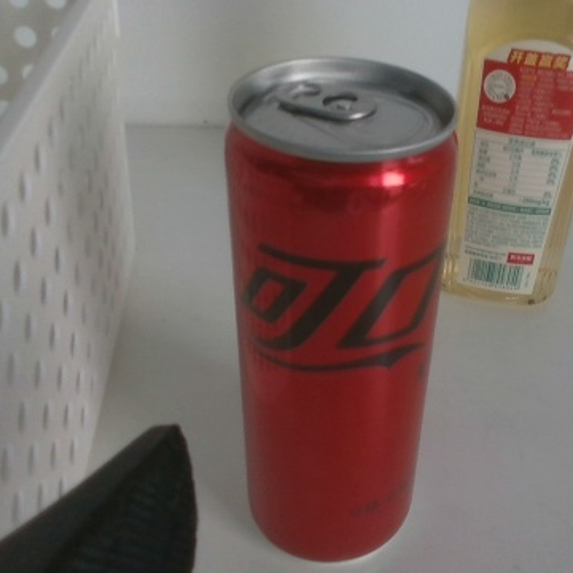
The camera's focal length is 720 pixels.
Is the can at 339,303 to the gripper's left or to its right?
(A) right
(B) left
B
What distance along the pointing axis separates the jaws from the can at 339,303?
(A) 30 millimetres
(B) 102 millimetres
(C) 188 millimetres
(D) 55 millimetres
D
